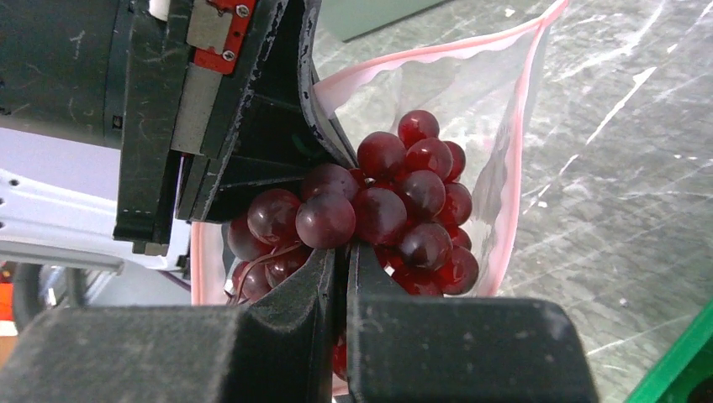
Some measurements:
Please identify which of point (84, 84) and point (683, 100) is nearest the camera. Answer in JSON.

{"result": "point (84, 84)"}

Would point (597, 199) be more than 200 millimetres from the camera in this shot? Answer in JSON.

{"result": true}

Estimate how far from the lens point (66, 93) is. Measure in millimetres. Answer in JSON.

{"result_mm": 84}

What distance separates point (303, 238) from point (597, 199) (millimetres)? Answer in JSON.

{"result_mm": 343}

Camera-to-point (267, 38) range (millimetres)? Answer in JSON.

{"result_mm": 78}

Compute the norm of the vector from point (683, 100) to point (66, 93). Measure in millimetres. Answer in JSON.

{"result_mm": 465}

